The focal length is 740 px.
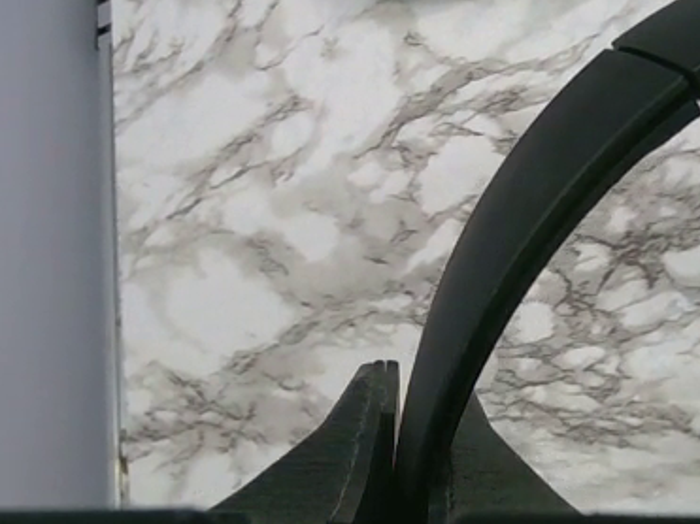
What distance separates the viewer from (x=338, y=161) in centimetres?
46.7

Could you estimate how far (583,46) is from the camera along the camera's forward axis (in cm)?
39.4

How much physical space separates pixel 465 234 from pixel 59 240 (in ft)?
1.767

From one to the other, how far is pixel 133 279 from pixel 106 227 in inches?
2.72

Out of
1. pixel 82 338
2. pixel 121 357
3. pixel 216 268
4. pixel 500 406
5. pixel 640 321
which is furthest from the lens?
pixel 82 338

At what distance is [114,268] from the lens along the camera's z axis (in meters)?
0.573

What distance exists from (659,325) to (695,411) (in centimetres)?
4.4

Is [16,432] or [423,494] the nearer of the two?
[423,494]

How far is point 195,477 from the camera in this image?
475mm

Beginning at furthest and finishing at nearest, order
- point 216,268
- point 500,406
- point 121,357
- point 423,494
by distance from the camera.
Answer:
point 121,357 > point 216,268 > point 500,406 > point 423,494

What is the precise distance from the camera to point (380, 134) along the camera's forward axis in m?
0.454

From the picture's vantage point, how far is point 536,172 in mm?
84

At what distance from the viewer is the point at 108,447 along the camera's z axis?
1.797 feet

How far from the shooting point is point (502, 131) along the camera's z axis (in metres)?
0.410

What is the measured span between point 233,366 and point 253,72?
20.0 centimetres

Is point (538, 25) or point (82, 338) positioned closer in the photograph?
point (538, 25)

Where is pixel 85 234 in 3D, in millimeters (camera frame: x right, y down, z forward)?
(-202, -21, 604)

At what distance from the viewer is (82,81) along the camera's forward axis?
0.643 metres

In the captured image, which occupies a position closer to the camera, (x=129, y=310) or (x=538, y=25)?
(x=538, y=25)

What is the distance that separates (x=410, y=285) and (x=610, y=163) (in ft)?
1.139

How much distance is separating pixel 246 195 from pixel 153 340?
117 mm

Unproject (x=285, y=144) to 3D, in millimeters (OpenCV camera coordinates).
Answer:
(-40, -76, 493)

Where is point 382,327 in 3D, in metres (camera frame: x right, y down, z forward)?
(0.019, 0.037, 0.426)
